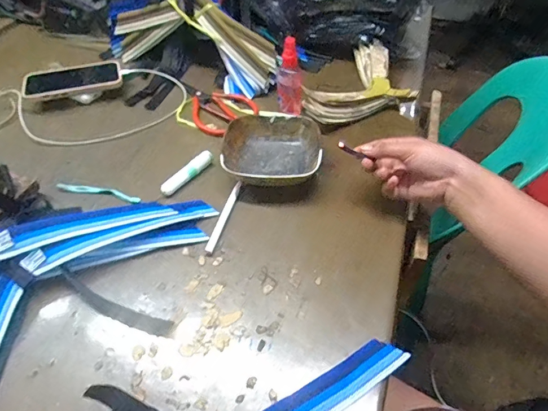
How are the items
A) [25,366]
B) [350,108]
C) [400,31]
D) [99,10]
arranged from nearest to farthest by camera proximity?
[25,366], [350,108], [400,31], [99,10]

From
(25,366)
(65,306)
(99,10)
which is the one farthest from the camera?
(99,10)

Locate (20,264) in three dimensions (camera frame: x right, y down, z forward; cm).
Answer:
(-25.9, 6.0, 40.7)

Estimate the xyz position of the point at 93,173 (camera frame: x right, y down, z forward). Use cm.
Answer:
(-24.7, -4.5, 54.3)

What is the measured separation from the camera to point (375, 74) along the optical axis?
68.4 cm

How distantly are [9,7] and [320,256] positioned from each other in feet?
3.134

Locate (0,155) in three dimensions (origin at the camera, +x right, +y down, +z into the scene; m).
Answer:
(-0.385, -0.070, 0.560)

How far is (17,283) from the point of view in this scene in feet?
1.317

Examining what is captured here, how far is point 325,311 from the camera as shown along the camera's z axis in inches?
15.62

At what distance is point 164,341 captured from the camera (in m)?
0.379

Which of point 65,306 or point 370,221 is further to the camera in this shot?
point 370,221

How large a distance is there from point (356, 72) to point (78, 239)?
0.537m

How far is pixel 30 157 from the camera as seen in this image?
22.08 inches

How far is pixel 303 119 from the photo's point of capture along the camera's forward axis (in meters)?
0.551

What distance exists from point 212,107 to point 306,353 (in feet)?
1.402

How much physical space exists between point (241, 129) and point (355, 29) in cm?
33.9

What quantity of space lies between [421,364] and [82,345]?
971 millimetres

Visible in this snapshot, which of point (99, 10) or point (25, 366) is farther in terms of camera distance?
point (99, 10)

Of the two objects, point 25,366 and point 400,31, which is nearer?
point 25,366

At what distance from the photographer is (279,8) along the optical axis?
730 millimetres

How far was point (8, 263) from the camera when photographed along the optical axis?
406 millimetres

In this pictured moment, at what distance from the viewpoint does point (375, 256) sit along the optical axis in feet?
1.463

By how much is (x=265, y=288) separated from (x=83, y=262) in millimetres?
197
